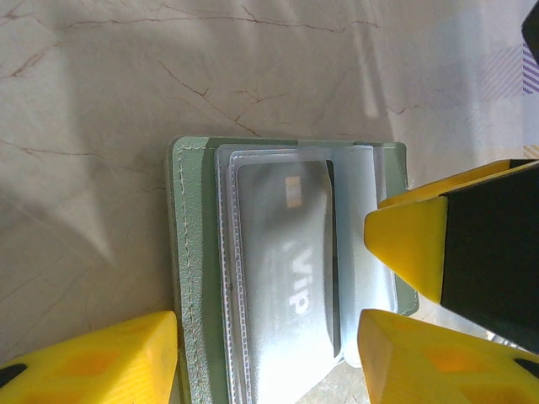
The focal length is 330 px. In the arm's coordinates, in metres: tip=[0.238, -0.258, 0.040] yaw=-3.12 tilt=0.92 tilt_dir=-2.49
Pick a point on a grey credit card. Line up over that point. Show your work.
Grey credit card: pixel (285, 199)
Going straight down, the gripper lands at: (235, 318)
Gap right in the image ~ 0.021 m
Gap up in the image ~ 0.037 m
Image right, in the arm's axes = (cos(yaw), sin(yaw)) = (cos(-3.12), sin(-3.12)) = (-1.000, -0.022)
Image up, in the arm's axes = (-sin(yaw), cos(yaw)) = (0.022, -1.000)
Move = gap right * image right + gap up * image up = 0.021 * (-1.000, -0.022) + 0.037 * (0.022, -1.000) = (-0.020, -0.037) m
New position = tip + move = (0.238, -0.258) + (-0.020, -0.037) = (0.218, -0.295) m
Length of the move = sqrt((-0.020)**2 + (-0.037)**2) = 0.042 m
Lined up before moving (within 0.02 m)? 0.042 >= 0.02, so no
